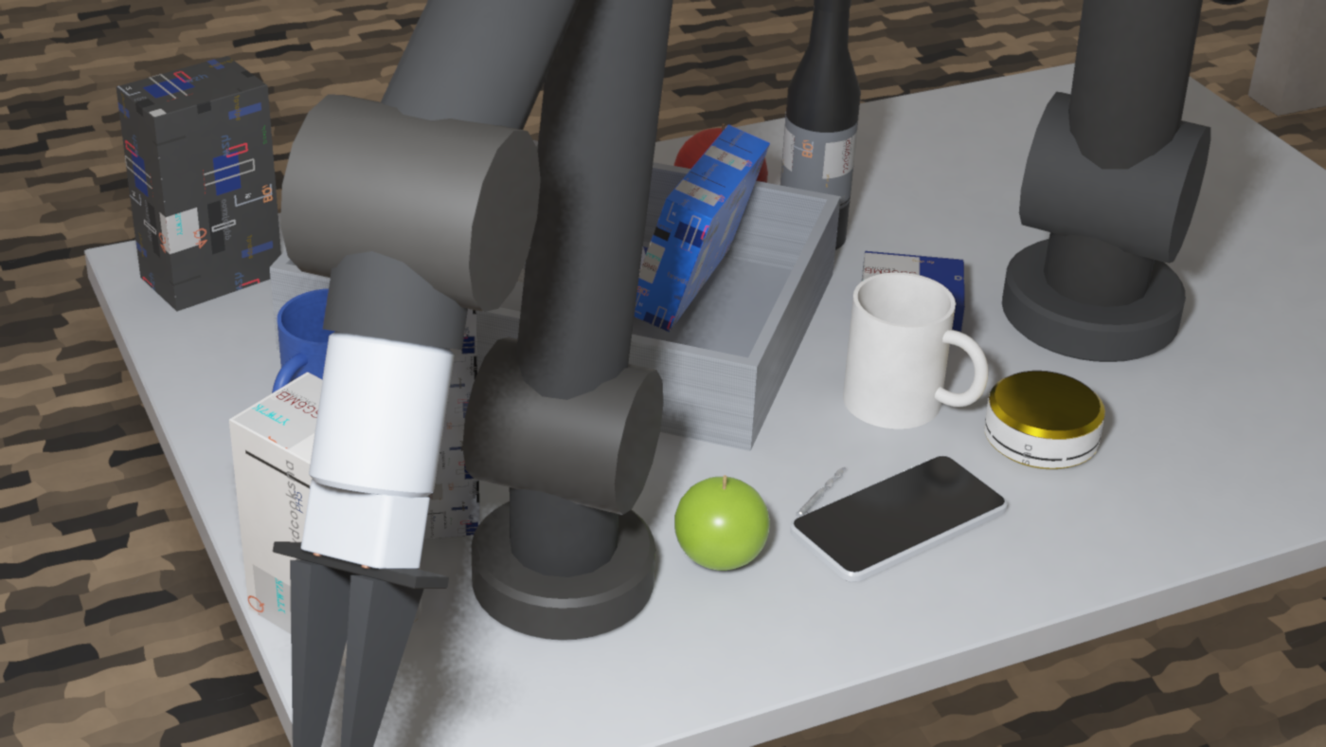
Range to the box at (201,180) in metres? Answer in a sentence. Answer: It's about 1.57 m away.
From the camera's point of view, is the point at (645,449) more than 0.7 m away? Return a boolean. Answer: True
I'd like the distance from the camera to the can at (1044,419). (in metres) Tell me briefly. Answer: Close to 1.48 m.
